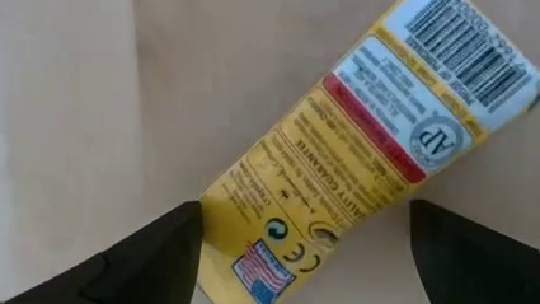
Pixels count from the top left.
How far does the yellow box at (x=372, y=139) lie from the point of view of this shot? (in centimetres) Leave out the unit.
8.4
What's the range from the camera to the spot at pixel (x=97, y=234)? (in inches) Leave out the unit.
4.4
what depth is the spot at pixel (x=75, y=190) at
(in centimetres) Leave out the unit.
11.2
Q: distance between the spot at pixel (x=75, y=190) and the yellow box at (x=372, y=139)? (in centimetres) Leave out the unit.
8.0
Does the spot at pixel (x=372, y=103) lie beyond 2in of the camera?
Yes.
